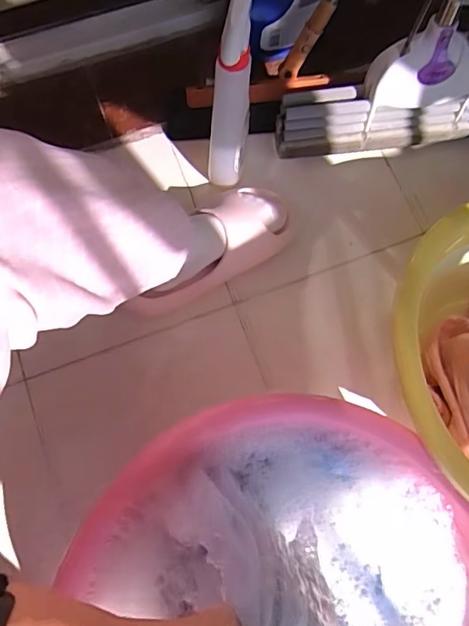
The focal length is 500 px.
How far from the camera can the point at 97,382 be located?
68.8cm

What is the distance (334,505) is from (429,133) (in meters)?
0.527

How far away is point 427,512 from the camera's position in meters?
0.528

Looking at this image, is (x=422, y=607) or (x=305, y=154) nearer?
(x=422, y=607)

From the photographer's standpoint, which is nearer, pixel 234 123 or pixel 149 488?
pixel 149 488

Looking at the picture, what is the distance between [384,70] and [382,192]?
174mm

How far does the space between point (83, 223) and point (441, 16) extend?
19.57 inches

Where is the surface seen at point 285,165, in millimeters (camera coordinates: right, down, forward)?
(76, -223, 738)

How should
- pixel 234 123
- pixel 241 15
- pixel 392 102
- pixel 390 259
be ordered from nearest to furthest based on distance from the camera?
pixel 241 15 < pixel 234 123 < pixel 392 102 < pixel 390 259

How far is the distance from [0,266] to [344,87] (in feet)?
1.856

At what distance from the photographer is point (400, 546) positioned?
52.6 centimetres

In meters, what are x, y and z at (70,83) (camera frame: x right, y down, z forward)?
(-0.253, -0.355, 0.745)

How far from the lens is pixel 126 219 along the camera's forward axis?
1.318ft

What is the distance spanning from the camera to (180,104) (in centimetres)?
72.6

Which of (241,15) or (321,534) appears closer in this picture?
(241,15)

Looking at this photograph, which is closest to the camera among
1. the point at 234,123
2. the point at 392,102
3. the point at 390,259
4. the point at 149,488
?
the point at 149,488

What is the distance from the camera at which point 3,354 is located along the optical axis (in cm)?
30.9

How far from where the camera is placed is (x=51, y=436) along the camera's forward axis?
0.669 m

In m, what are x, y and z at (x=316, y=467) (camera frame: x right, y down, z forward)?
(0.084, 0.157, 0.528)

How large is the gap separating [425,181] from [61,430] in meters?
0.644

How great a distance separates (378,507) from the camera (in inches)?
20.80

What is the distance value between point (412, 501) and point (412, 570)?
66mm

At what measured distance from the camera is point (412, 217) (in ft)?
2.425
